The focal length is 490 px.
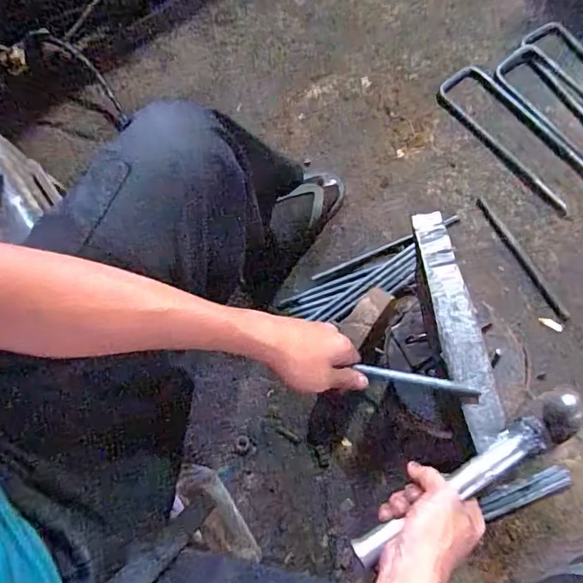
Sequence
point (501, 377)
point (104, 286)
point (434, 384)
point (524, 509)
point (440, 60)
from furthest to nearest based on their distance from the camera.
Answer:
point (440, 60) → point (524, 509) → point (501, 377) → point (434, 384) → point (104, 286)

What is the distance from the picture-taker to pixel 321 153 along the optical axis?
1011 mm

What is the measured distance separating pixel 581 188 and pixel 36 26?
1.194 meters

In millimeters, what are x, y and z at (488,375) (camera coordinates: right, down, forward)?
(210, 90, 512)

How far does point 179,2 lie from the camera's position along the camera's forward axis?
1125mm

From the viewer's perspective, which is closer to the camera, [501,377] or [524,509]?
[501,377]

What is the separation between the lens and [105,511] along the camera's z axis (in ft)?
1.379

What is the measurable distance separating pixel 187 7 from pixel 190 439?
0.932 m

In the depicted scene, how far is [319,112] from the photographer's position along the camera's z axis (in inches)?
40.91

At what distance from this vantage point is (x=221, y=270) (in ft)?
1.803

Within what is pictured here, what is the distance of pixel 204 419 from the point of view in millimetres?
872

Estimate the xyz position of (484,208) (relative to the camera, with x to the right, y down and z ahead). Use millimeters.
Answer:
(373, -160, 931)

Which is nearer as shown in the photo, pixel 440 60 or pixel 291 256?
pixel 291 256

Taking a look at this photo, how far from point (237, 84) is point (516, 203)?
621 mm

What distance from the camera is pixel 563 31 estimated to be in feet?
3.319

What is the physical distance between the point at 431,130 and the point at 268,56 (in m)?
0.384

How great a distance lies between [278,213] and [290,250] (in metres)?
0.074

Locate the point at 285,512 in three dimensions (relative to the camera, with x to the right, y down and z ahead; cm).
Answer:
(-0.8, 37.0, 82.1)

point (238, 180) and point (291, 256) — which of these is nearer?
point (238, 180)

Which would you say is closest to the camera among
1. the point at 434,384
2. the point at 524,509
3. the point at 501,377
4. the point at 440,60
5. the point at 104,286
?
the point at 104,286

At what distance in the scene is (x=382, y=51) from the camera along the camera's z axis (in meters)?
1.064

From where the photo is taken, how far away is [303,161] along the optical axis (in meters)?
1.003

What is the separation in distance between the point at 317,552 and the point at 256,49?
0.989 metres
